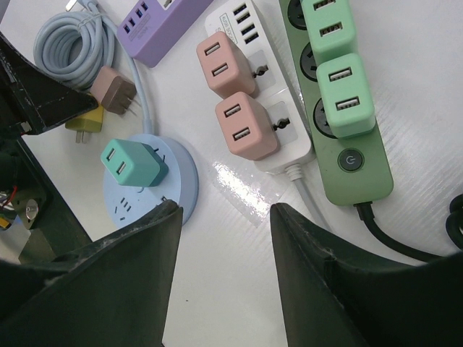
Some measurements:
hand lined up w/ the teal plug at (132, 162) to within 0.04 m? No.
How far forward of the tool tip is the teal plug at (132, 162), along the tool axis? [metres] About 0.074 m.
